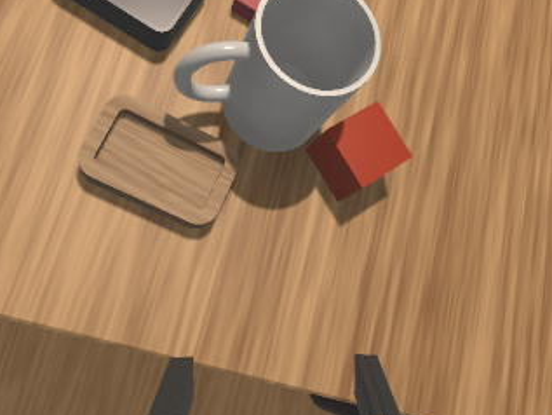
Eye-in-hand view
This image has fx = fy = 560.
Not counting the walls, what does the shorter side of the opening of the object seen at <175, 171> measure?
0.037 metres

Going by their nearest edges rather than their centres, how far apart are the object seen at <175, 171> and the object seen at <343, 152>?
0.051 metres

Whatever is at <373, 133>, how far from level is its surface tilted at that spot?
0°

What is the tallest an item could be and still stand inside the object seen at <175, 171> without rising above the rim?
0.008 metres

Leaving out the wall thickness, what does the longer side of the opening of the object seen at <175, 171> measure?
0.069 metres

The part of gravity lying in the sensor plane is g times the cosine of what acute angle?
71°

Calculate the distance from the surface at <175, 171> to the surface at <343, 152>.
0.104 metres

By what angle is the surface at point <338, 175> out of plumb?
0°

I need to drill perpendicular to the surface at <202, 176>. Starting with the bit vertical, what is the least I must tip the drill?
1°

